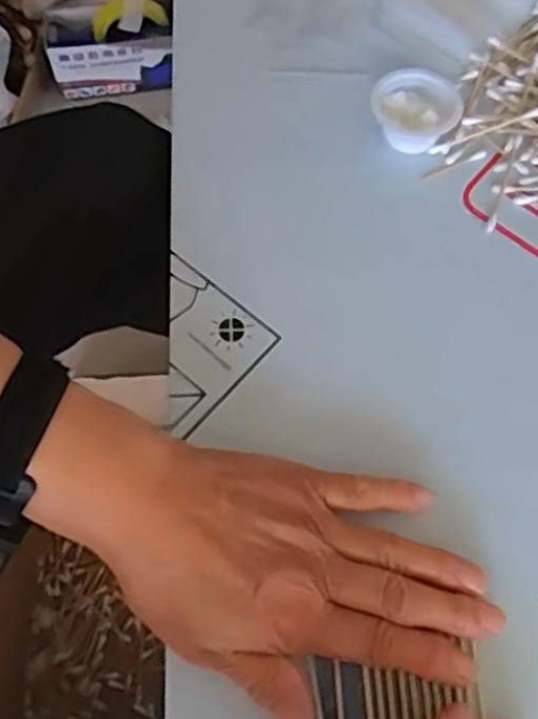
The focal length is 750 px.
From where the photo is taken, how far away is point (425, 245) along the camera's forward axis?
0.441 m

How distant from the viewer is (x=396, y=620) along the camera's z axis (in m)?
0.336

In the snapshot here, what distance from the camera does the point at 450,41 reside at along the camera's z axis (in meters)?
0.455

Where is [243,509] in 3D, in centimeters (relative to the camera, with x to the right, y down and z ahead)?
(-1.0, 6.3, 33.6)

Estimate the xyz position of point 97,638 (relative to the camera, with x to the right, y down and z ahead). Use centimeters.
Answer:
(-16.2, 26.1, 77.0)

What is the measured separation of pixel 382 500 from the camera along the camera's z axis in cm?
35.8

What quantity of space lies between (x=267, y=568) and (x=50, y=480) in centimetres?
9.7

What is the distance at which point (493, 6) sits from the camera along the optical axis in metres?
0.480

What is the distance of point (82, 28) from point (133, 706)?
0.805m

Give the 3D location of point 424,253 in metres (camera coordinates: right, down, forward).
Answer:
(0.094, -0.064, 0.441)

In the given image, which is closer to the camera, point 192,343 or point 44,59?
point 192,343

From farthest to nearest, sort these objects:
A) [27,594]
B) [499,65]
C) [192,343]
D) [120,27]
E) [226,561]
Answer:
1. [120,27]
2. [27,594]
3. [499,65]
4. [192,343]
5. [226,561]

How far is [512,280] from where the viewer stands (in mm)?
423

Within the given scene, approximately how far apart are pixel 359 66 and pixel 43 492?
32.7cm

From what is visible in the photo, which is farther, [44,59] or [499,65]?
[44,59]

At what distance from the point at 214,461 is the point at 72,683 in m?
0.505

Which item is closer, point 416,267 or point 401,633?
point 401,633

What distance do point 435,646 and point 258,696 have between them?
7.7cm

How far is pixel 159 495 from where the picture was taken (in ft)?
1.050

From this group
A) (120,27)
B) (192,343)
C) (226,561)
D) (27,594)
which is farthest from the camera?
(120,27)

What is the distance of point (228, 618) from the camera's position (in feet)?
1.047

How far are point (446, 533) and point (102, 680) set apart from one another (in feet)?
1.669

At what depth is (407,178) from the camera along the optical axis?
453mm
